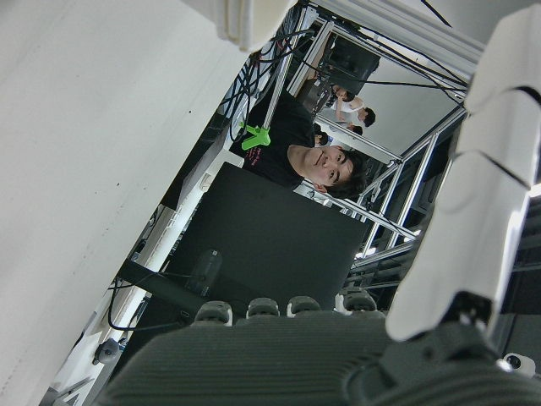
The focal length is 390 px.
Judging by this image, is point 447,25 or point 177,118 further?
point 447,25

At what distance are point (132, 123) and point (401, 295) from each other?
0.33m

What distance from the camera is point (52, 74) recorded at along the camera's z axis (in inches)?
9.20

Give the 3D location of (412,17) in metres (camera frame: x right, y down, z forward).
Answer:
(0.243, -0.325, 0.674)

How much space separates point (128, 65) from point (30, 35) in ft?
0.36

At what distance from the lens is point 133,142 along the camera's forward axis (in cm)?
38.6

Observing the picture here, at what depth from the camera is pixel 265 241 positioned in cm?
74.2

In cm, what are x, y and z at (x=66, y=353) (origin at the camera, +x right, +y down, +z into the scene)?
(-25.8, 18.6, 49.1)

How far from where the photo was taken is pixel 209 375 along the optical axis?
8.5 centimetres

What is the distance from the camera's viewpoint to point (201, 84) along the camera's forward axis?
0.49 metres

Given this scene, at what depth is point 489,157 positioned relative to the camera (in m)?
0.09

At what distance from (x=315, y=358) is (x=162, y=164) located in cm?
44.3

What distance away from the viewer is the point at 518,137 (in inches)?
3.35

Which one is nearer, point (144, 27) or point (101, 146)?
point (144, 27)

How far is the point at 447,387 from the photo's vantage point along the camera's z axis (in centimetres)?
6.9

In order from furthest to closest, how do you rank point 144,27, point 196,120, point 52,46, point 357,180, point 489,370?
point 357,180 → point 196,120 → point 144,27 → point 52,46 → point 489,370

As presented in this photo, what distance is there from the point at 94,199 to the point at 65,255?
0.06 meters

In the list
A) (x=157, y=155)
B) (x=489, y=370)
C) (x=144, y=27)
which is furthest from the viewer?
(x=157, y=155)

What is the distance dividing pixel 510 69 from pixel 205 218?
0.69m

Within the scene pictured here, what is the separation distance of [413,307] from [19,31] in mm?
223

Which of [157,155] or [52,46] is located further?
[157,155]

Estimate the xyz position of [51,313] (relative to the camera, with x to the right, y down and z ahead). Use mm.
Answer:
(-220, 107, 389)

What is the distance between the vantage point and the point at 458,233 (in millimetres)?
80
